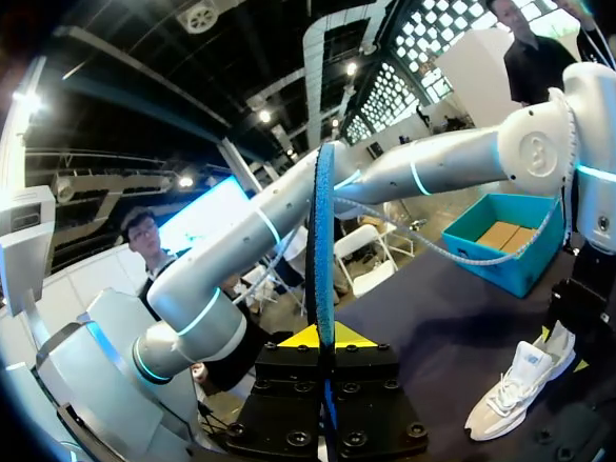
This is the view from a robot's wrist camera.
From the camera's viewpoint, is the point at [493, 204] closer in than the point at [342, 120]?
yes
I want to know how far the point at [411, 254] is from the camera.
2.55m
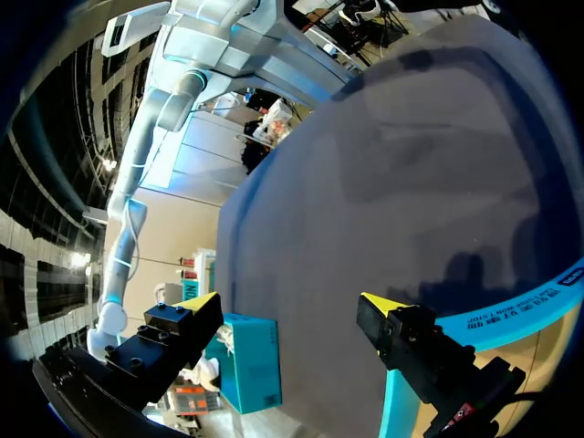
From the camera's viewpoint, is the point at [296, 95] closer in than the point at [149, 222]?
yes
I want to know how far the point at [318, 267] is from the camera.
0.44m
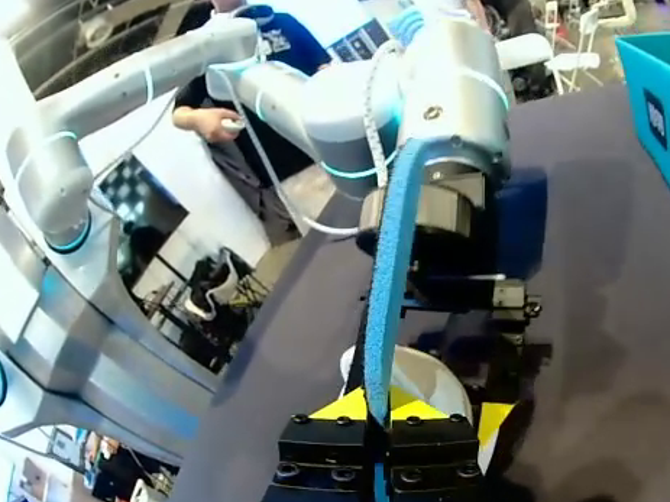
From the camera's viewpoint, is the point at [550, 119] closer in than the point at [382, 139]?
no
I want to know how far the point at [197, 169] is from the camera.
2.85m
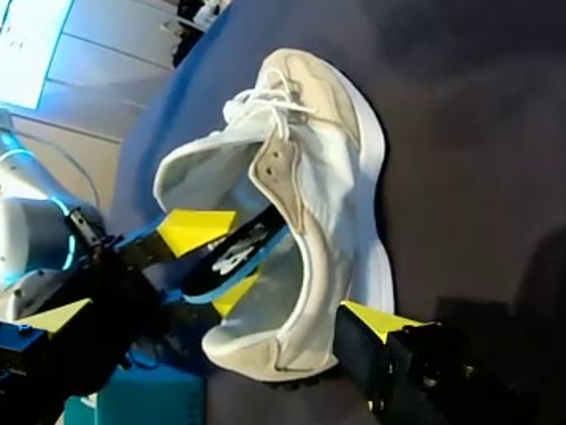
From the camera's viewpoint, is the point at [170, 311] closer in than the point at [5, 38]?
yes
I want to know how far the point at [332, 78] is from the camera.
0.26m
